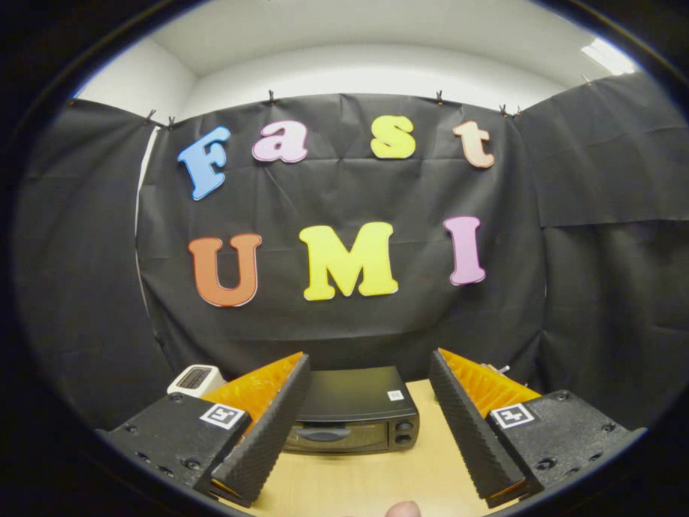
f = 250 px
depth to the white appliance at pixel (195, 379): 544 mm
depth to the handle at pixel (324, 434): 365 mm
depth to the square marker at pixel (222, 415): 64 mm
